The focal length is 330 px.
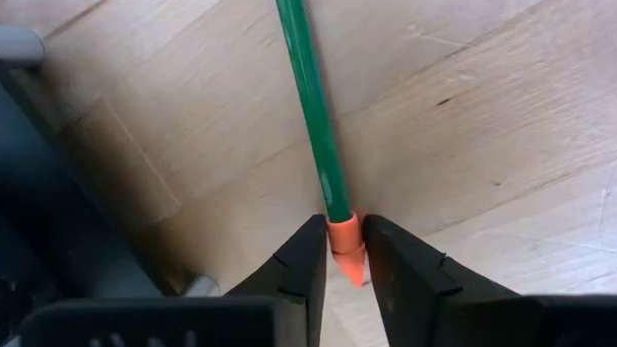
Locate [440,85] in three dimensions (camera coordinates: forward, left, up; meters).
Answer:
(0.088, -0.036, 0.024)

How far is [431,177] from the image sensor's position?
0.317ft

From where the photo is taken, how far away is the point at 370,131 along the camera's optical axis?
3.79 inches

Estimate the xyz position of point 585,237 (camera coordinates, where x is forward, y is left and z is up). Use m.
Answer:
(0.093, -0.080, -0.019)

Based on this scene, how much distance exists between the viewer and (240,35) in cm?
9.5

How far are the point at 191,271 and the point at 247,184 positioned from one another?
0.05m

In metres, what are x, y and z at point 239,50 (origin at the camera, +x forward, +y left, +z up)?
(0.097, 0.020, 0.036)

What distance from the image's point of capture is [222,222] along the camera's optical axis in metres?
0.12

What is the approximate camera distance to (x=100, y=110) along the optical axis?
0.11 meters

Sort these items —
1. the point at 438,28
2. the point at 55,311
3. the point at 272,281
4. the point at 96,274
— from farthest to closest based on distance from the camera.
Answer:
the point at 96,274 > the point at 438,28 > the point at 272,281 > the point at 55,311

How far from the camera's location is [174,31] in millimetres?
99

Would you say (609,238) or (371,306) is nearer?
(609,238)

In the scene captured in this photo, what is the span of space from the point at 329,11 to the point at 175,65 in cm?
5.0

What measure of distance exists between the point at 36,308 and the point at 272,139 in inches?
3.72

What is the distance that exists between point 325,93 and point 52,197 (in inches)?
3.59

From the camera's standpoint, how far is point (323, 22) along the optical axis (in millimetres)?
89

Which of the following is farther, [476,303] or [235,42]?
[235,42]

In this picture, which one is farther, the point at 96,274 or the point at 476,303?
the point at 96,274

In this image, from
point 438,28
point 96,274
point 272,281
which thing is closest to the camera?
point 272,281

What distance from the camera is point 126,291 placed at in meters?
0.11

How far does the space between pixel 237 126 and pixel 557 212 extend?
0.323ft

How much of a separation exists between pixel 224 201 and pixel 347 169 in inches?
1.77

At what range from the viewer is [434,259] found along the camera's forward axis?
0.232ft
